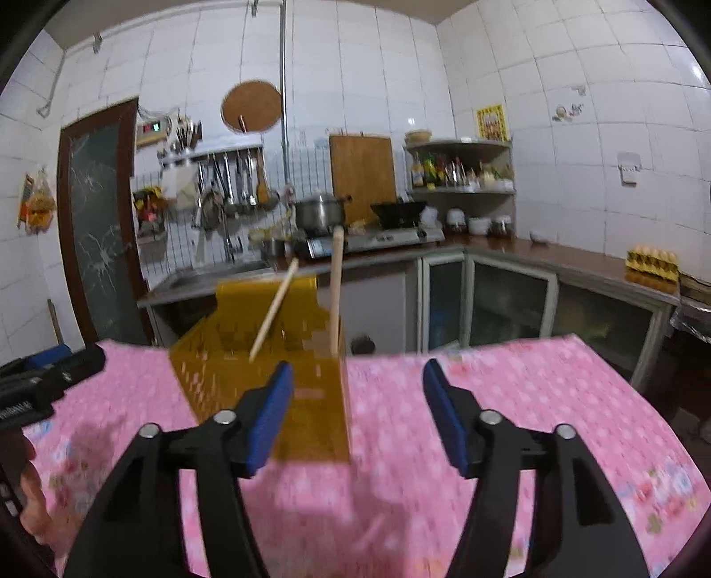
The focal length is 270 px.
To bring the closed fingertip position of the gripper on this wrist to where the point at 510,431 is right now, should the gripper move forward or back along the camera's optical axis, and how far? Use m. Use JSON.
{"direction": "back", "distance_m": 0.066}

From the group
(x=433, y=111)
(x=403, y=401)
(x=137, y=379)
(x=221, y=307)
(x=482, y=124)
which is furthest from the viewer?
(x=433, y=111)

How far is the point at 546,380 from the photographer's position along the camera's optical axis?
30.5 cm

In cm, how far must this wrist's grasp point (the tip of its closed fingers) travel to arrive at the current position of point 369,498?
15.7

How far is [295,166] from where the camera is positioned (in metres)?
1.446

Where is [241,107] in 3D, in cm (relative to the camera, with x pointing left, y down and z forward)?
(65.5, -105.3, 120.5)

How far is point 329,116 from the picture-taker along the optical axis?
1443mm

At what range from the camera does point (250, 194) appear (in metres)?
1.329

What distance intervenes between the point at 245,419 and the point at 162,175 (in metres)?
1.486

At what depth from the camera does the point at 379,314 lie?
131.1cm

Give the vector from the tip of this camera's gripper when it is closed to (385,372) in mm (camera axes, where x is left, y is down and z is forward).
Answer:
(-41, 78, 247)

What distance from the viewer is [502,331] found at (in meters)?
1.247

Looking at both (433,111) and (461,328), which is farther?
(433,111)

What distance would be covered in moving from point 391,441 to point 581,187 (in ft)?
5.387

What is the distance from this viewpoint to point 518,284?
43.13 inches

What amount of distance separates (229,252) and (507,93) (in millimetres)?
2021

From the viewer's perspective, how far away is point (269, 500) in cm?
18.6

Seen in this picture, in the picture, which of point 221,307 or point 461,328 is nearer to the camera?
point 221,307

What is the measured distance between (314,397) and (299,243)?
3.693ft

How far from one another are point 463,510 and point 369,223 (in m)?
1.595

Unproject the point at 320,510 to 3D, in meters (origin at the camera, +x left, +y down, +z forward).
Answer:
(0.031, 0.188, 0.180)

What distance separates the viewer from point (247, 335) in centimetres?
26.7

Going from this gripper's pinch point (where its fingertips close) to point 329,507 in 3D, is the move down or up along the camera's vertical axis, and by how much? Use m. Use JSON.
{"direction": "down", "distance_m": 0.150}

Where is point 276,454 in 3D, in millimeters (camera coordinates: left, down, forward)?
(79, 161, 229)

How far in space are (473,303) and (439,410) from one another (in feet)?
4.669

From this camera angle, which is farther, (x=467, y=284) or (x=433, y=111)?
(x=433, y=111)

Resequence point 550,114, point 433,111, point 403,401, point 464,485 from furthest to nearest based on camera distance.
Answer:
point 433,111
point 550,114
point 403,401
point 464,485
